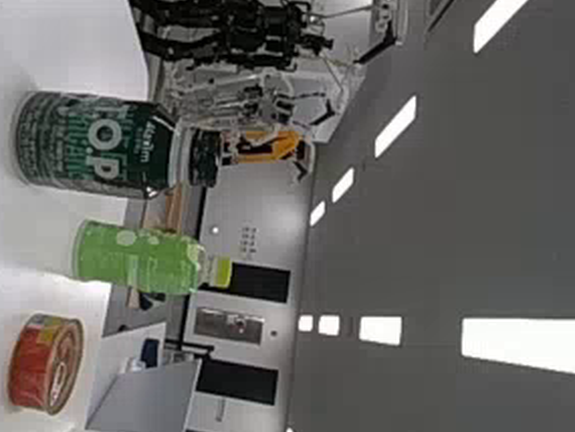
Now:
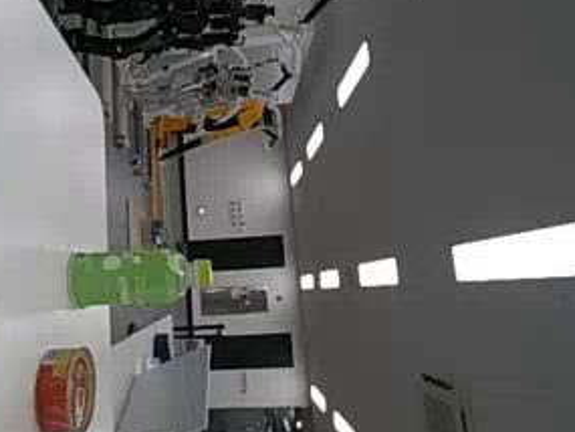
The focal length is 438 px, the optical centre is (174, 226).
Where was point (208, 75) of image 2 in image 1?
[252, 96]
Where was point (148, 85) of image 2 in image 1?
[190, 95]
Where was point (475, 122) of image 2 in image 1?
[512, 197]
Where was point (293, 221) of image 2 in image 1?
[304, 260]
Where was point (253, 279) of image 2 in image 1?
[252, 309]
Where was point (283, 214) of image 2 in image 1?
[295, 251]
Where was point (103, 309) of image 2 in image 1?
[104, 288]
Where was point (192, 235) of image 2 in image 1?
hidden
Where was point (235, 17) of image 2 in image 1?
[291, 43]
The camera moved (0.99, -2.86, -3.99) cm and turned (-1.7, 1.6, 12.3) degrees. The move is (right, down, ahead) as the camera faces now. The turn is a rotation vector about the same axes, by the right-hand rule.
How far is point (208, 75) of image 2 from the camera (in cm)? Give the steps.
Same point in image 1: (252, 96)
Lens distortion: small
With the camera's turn undone = (252, 96) rotated by (1.7, -1.6, -12.3) degrees = (209, 70)
Shift in y = 70 - 75 = -5 px, too small to triangulate
Estimated depth ≈ 381.3 cm
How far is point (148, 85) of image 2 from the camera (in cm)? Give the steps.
Same point in image 1: (190, 95)
Lens distortion: small
With the camera's turn undone = (190, 95) rotated by (1.7, -1.6, -12.3) degrees = (148, 82)
Shift in y = 82 - 85 = -3 px, too small to triangulate
Estimated depth ≈ 455.8 cm
